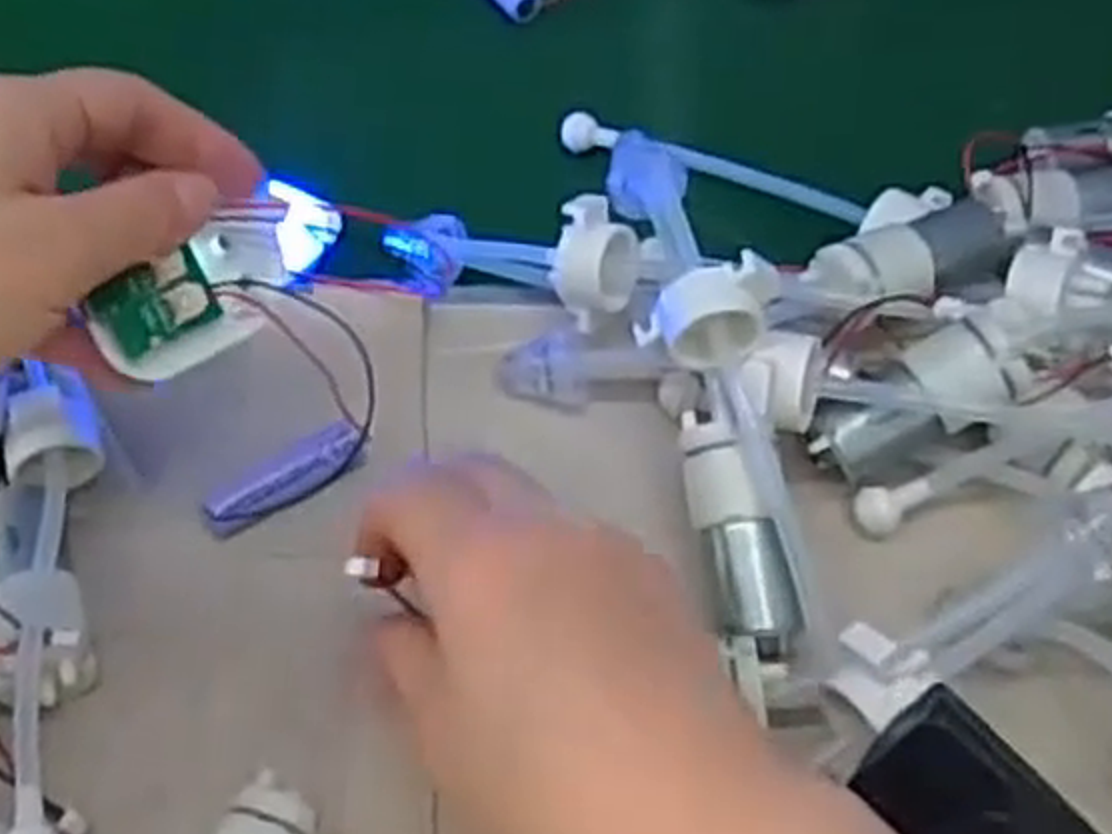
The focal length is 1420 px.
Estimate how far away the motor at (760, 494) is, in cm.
38.4
